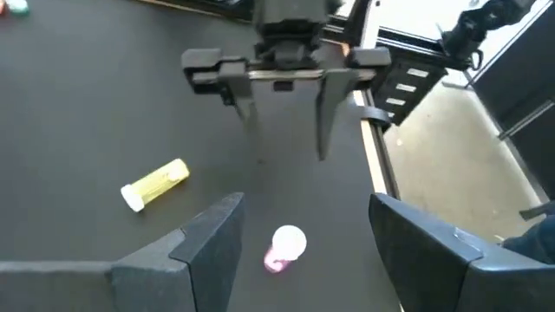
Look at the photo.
pixel column 293, row 64 camera distance ... 25.6 cm
depth at the bottle at pixel column 284, row 245 ... 22.6 cm
larger camera distance pixel column 391, row 200 or pixel column 292, row 34 ... Pixel column 292, row 34
which farther pixel column 21, row 134 or pixel column 285, row 51 ... Pixel column 21, row 134
viewer distance to pixel column 55, row 135 ... 30.1 cm
camera-to-pixel column 217, row 242 distance ... 7.5 cm
est. distance pixel column 293, row 64 to the bottle at pixel column 284, row 245 ... 15.9 cm
